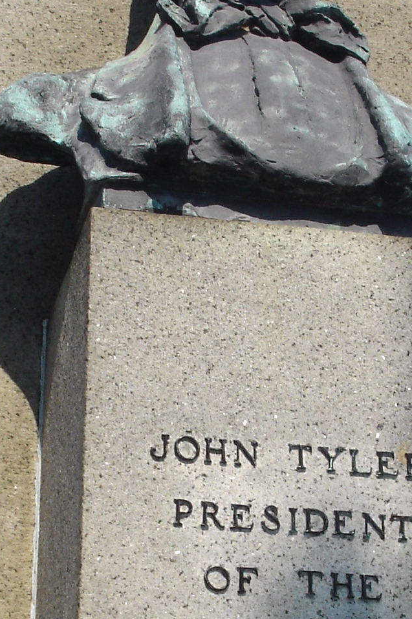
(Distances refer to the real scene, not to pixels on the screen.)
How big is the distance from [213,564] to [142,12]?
2652 millimetres

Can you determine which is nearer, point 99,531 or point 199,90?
point 99,531

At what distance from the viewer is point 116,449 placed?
4390 mm

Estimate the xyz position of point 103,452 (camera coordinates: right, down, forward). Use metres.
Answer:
(-0.27, 0.37, 4.38)

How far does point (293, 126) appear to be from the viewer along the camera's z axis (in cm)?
511

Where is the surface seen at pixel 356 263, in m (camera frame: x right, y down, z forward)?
(0.43, -0.13, 4.82)

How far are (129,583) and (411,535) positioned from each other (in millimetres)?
793

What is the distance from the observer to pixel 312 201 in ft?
16.6

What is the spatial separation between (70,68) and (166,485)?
2.15 metres

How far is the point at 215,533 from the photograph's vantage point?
14.2 ft

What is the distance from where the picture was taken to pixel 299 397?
459 centimetres

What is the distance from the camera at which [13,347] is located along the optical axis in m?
5.47

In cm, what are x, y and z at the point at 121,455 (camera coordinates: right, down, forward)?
(-22, 38, 438)

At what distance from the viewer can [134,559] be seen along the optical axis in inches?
168

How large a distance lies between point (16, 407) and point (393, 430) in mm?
1353

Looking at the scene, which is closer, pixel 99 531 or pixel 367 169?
pixel 99 531

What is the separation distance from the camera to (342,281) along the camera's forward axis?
4.79 metres

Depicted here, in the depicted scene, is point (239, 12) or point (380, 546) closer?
point (380, 546)

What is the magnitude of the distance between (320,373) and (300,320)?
6.6 inches

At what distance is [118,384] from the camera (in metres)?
4.48

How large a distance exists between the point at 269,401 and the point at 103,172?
88cm
